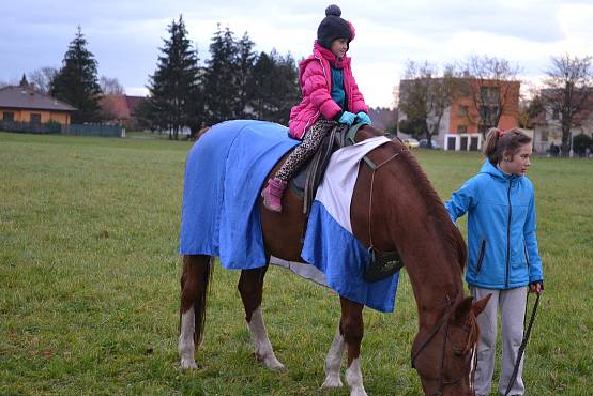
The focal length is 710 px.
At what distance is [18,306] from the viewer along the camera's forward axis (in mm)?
7442

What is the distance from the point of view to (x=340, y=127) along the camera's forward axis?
225 inches

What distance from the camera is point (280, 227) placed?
19.2 feet

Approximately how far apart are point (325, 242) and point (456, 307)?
47.4 inches

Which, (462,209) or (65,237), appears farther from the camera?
(65,237)

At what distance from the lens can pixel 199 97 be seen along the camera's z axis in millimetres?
71477

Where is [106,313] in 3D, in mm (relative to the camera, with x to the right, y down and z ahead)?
(-1981, 1205, 7483)

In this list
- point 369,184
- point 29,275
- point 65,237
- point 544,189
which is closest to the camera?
point 369,184

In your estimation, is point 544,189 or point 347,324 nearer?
point 347,324

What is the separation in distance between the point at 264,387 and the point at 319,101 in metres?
2.34

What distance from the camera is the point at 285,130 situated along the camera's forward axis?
648 centimetres

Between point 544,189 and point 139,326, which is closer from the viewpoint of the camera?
point 139,326

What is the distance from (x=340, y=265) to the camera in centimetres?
517

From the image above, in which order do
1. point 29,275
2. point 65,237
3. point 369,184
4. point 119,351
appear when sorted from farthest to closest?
point 65,237 > point 29,275 > point 119,351 > point 369,184

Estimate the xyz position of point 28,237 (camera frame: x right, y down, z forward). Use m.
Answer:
(-4.04, 0.59, 10.91)

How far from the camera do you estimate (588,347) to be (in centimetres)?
690

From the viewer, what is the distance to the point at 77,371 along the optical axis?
576cm

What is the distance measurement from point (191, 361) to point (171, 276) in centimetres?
314

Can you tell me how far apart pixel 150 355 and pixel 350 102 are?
2.83m

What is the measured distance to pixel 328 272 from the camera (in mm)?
5182

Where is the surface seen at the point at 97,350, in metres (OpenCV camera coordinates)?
(-1.72, 1.33, 6.23)

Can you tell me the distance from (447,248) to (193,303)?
8.46 feet

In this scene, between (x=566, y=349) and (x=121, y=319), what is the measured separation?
4.51 metres
